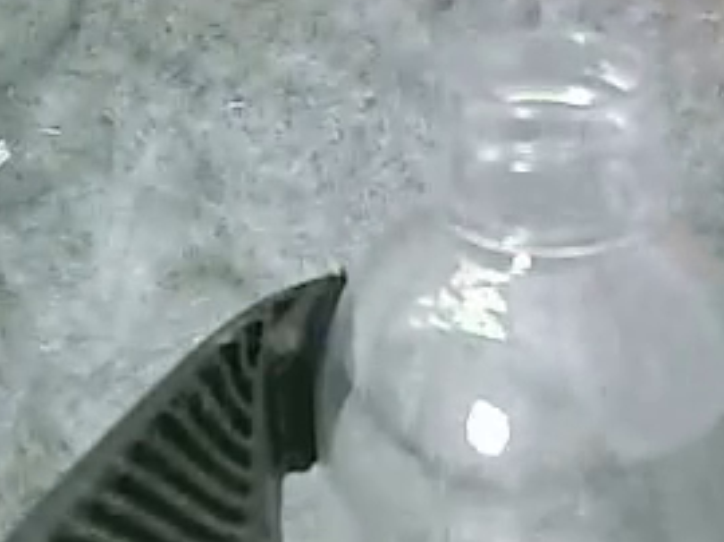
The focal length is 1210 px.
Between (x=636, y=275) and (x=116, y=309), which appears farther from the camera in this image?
(x=116, y=309)

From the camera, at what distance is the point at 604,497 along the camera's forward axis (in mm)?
121

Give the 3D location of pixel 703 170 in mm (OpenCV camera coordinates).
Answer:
(61, -18, 213)

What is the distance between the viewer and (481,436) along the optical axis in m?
0.12

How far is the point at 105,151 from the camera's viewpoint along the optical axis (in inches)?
8.88

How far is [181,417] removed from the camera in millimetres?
114

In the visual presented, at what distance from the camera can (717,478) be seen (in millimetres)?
120

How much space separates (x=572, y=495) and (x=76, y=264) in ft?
0.41

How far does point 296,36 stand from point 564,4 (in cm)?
5.0

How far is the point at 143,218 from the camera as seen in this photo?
22.3 cm

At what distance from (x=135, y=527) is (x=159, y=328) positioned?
0.12 meters

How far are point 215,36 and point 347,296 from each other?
0.11 meters

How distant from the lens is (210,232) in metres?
0.22

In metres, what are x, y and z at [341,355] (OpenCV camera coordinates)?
(-0.002, 0.009, 0.128)

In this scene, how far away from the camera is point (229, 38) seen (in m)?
0.23

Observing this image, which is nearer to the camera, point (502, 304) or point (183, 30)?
point (502, 304)

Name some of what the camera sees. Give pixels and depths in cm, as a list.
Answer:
- bottle [534,422]: 12.2 cm
